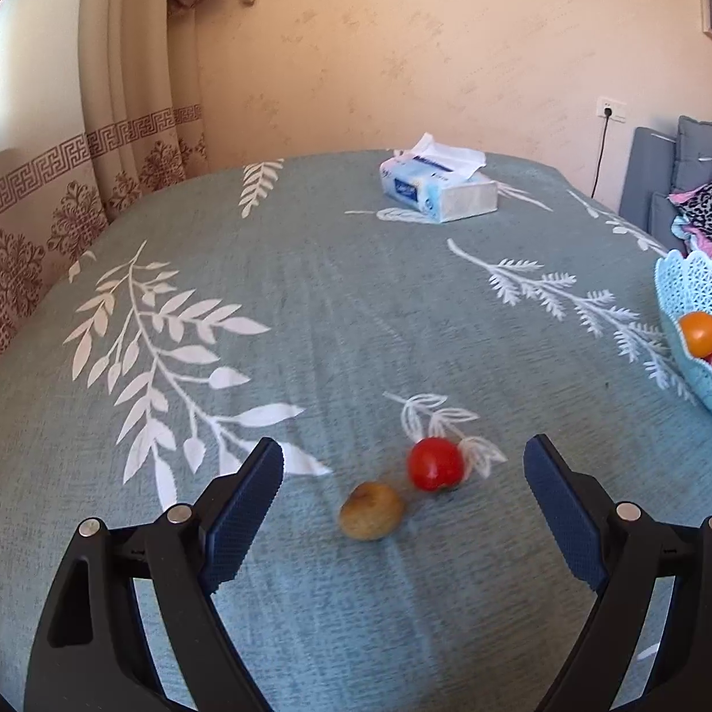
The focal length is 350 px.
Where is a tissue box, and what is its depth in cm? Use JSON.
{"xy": [428, 186], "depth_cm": 35.5}
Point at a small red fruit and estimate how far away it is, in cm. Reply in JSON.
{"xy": [434, 461], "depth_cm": 15.2}
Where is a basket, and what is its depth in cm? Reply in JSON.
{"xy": [695, 282], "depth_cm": 25.2}
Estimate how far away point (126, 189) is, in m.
0.448
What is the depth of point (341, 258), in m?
0.309
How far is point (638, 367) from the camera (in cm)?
22.2
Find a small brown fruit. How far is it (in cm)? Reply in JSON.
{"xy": [373, 508], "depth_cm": 13.4}
